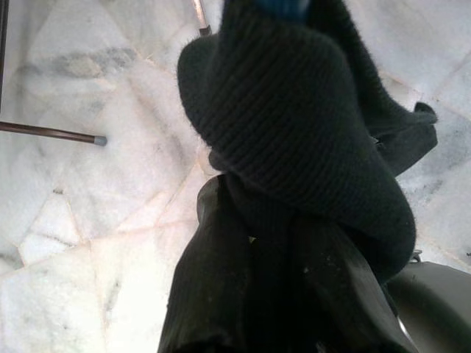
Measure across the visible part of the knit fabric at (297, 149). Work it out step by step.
Real size ~ 4.5 cm
Edges: (266, 233), (339, 39)
Size in the image = sqrt((339 - 266)**2 + (233 - 39)**2) = 207 px
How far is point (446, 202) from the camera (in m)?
0.576
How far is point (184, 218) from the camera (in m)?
0.698
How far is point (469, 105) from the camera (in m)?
0.582
